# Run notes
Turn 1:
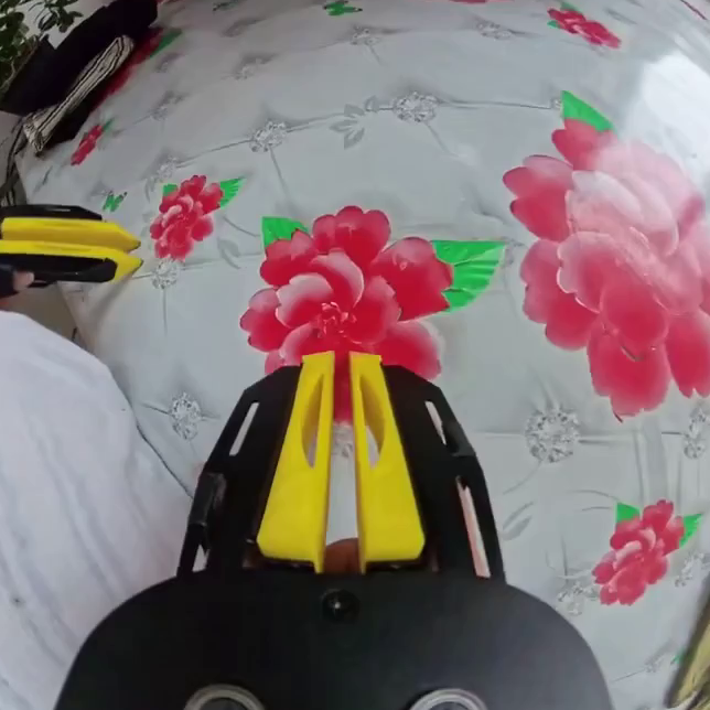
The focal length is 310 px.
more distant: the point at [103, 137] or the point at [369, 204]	point at [103, 137]
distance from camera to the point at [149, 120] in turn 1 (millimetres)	293
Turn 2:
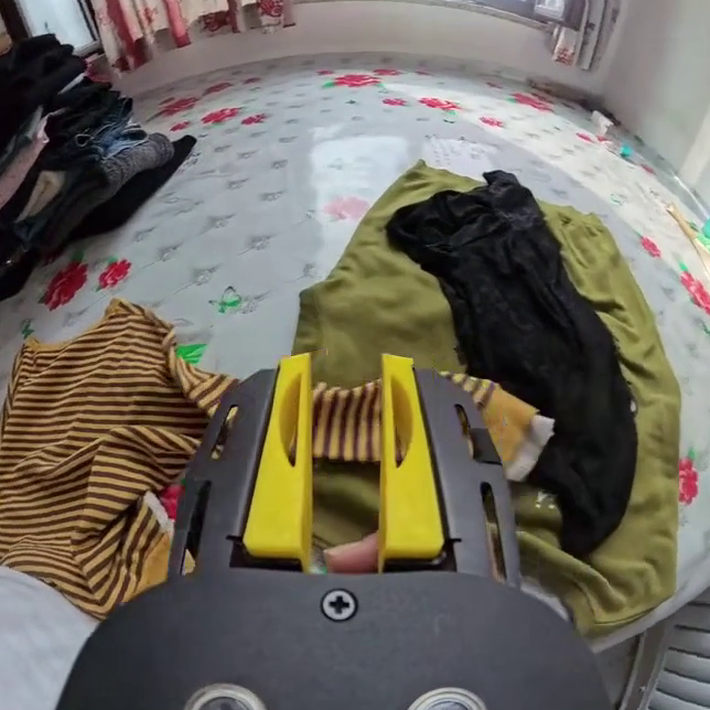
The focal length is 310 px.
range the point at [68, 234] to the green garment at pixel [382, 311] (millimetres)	846
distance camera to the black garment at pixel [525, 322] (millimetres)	427
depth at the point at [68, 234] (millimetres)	564
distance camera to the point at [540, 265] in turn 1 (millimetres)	180
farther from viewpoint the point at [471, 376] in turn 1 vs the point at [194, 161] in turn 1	point at [194, 161] in turn 1
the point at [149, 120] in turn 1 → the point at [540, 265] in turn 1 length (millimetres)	493
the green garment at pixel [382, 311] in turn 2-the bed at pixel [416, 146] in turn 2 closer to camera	green garment
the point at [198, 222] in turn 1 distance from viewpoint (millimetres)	245
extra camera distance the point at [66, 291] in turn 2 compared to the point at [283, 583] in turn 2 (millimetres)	490
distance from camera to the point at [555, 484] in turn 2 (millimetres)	334
